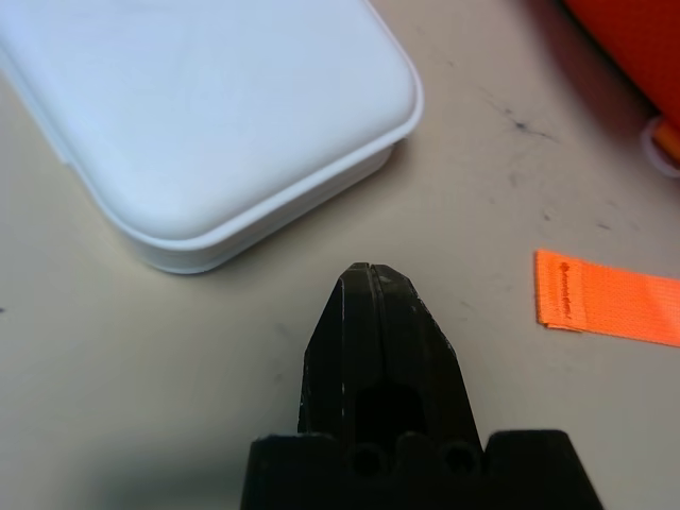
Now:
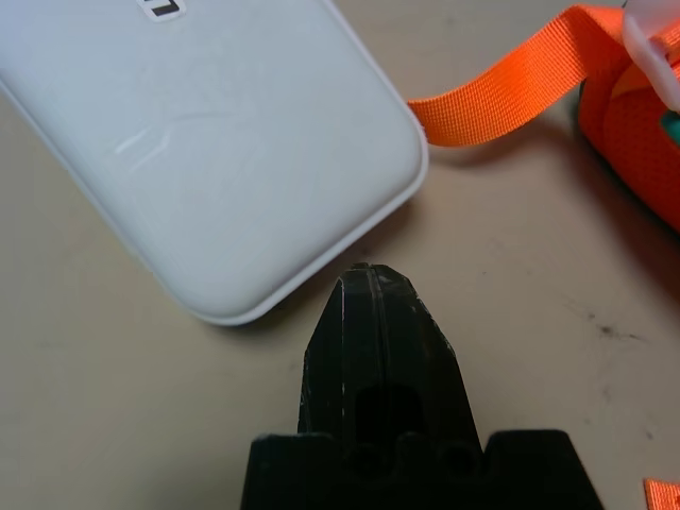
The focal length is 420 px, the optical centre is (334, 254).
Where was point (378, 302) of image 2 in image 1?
on the gripper
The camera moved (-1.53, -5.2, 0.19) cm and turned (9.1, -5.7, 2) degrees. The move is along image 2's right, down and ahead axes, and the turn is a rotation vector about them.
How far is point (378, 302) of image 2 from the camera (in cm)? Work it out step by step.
Same point in image 1: it moves with the camera, so can't triangulate
Depth by eye ~ 9.4 cm
